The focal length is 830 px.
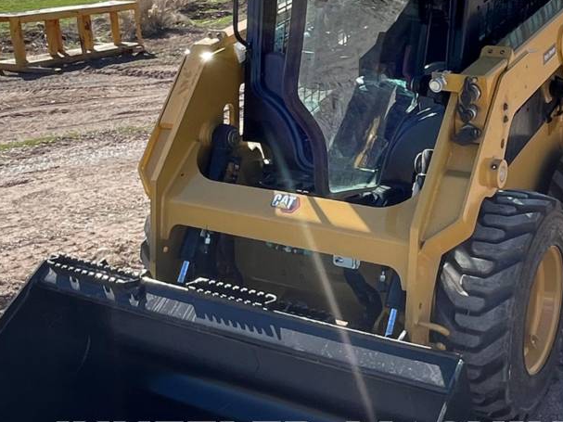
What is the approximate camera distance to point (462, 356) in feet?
9.95

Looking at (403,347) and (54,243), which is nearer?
(403,347)

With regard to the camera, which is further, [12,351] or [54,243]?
[54,243]

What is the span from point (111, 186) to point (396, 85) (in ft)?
14.2

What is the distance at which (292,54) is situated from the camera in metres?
3.27

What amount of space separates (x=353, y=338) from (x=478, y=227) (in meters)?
0.69

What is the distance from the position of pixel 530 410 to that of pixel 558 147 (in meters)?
1.79

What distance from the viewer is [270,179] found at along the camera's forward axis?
3932 mm

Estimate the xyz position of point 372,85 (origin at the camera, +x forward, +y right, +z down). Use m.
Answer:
(3.67, 0.41, -0.56)

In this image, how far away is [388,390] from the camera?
2872 mm

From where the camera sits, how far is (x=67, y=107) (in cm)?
1142

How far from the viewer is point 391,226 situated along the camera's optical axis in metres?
3.18

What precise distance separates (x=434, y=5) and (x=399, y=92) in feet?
1.36

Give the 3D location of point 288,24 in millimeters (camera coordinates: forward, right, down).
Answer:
(3318, 34, -747)

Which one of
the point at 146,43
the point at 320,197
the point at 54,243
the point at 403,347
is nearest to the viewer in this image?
the point at 403,347

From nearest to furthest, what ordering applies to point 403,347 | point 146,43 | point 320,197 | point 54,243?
point 403,347, point 320,197, point 54,243, point 146,43

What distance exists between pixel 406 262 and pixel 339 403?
0.58 m

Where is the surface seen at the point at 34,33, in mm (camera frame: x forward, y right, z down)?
(17766, -4993, -3659)

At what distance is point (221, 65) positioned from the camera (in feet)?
13.3

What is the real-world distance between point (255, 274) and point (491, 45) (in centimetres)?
148

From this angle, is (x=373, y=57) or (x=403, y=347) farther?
(x=373, y=57)

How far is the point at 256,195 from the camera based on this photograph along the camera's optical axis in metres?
3.61

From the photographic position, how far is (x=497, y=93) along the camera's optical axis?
3.27 metres
